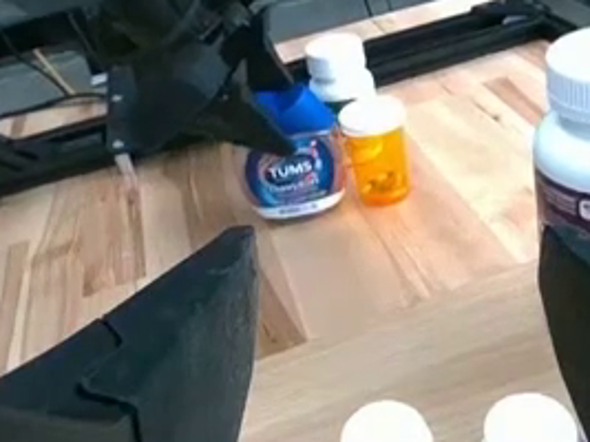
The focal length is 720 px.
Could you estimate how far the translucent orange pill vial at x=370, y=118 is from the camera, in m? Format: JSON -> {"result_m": 0.483}
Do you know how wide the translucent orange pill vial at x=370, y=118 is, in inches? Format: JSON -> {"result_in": 1.6}
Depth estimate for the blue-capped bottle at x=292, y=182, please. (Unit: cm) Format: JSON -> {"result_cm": 48.4}
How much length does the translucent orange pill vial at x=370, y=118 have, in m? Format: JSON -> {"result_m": 0.075}
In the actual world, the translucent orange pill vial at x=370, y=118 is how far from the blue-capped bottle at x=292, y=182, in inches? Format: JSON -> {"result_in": 2.7}
